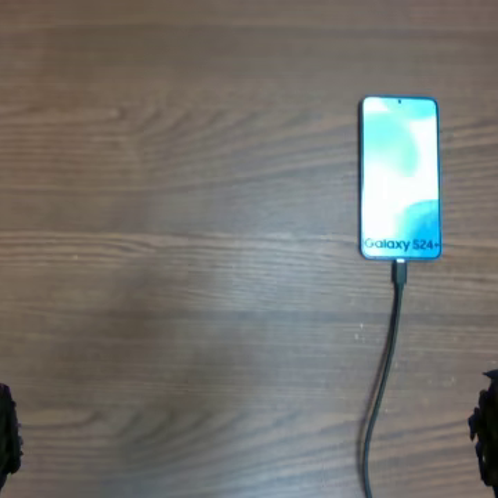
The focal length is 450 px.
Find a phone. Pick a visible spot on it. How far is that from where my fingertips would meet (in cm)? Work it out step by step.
Where the fingertips would meet: pixel (229, 409), depth ≈ 9.5 cm
Phone: pixel (400, 118), depth ≈ 43.1 cm
Ahead = object depth − fingertip depth = 43.1 − 9.5 = 33.6 cm
Right of the fingertips ≈ 16.1 cm
Down from the fingertips ≈ -16.0 cm
Distance = √(ahead² + right² + down²) = √(33.6² + 16.1² + (-16.0)²) = 40.5 cm
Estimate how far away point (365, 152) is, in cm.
42.7
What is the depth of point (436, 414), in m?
0.411
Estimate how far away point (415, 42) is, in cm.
45.0
